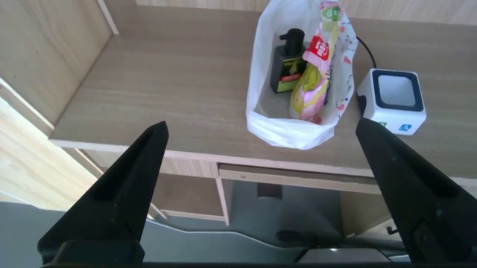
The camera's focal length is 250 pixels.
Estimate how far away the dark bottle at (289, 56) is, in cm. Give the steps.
Physical size ~ 12.3 cm
Endpoints: (285, 91), (293, 28)
Size in pixels = sqrt((293 - 285)**2 + (91 - 28)**2) = 64 px
Depth = focal length * physical size / size in pixels = 250 * 12.3 / 64 = 48.0 cm
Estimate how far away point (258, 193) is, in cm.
109.9
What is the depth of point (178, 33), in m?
0.62
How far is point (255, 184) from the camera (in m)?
1.13
